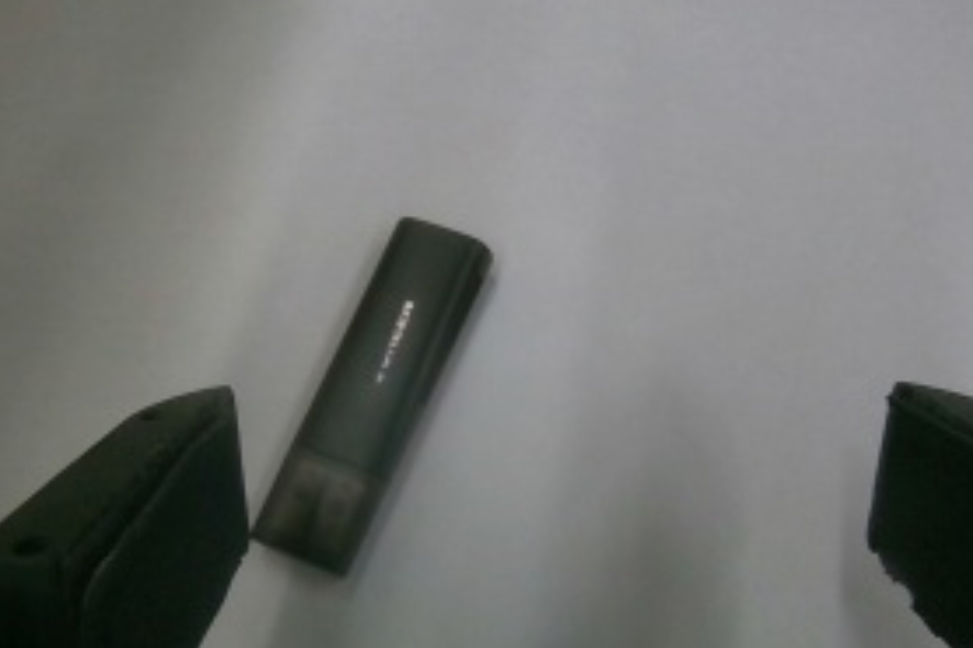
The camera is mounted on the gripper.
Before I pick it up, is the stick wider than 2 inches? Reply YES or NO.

NO

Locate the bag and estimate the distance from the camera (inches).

I don't see the bag anywhere in the frame.

